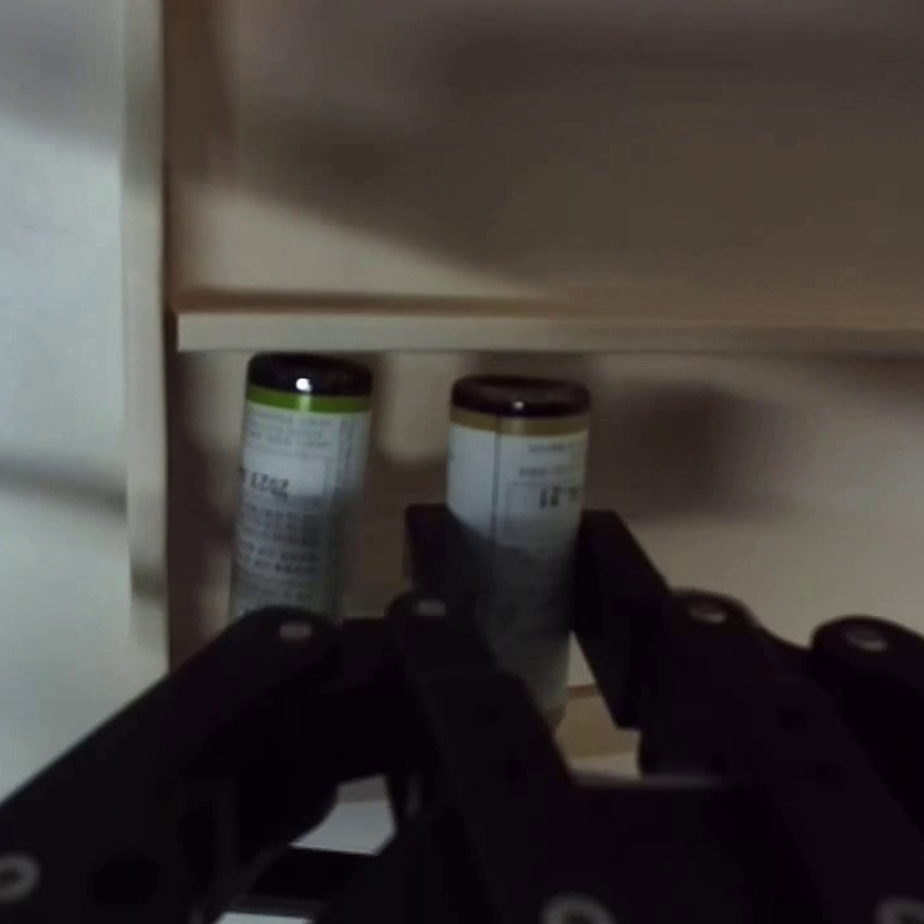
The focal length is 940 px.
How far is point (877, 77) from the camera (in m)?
0.198
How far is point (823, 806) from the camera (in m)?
0.083
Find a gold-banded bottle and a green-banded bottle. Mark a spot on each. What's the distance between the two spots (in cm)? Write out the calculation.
Gold-banded bottle: pixel (520, 512), depth ≈ 15.1 cm
Green-banded bottle: pixel (298, 502), depth ≈ 16.3 cm
Gap across the image ≈ 3.6 cm
Depth gap = 16.3 - 15.1 = 1.2 cm
Total distance = √(gap across the image² + depth gap²) = √(3.6² + 1.2²) = 3.8 cm
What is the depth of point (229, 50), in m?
0.166
